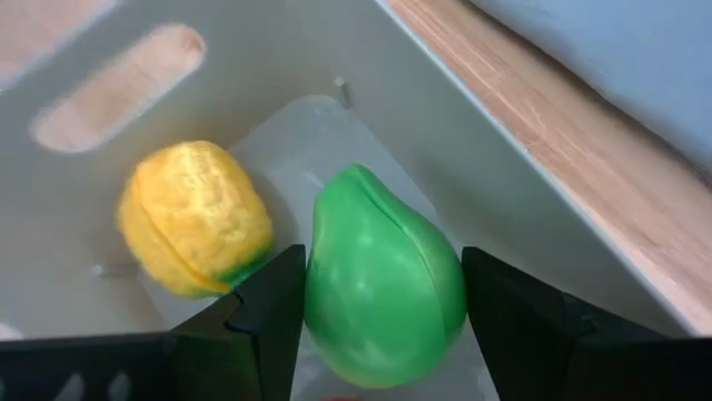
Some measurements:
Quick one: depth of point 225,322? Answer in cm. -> 6.3 cm
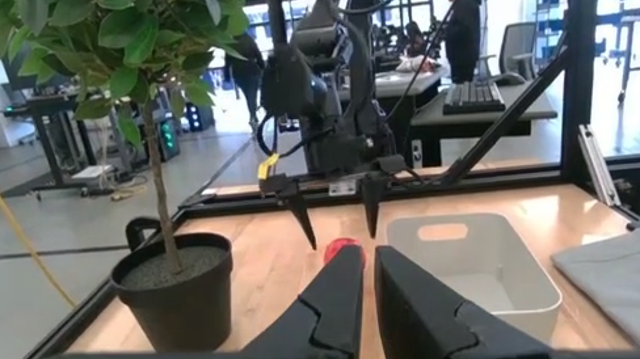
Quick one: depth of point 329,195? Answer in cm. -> 79.5 cm
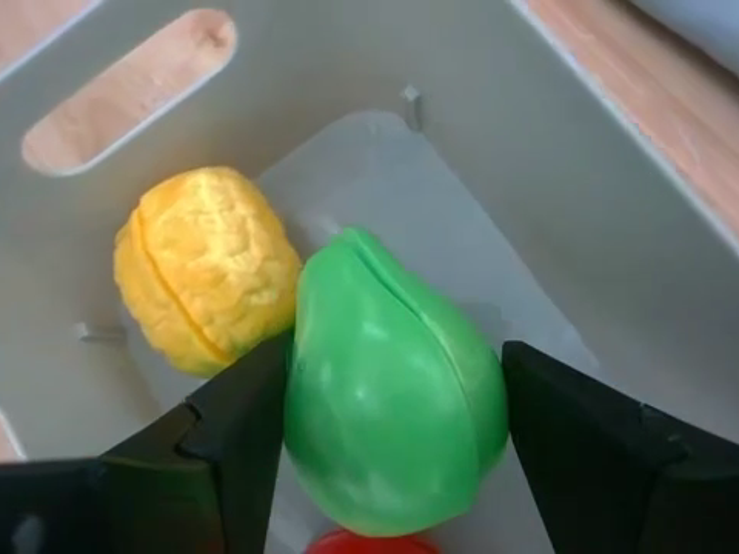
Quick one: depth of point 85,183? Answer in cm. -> 12.4 cm
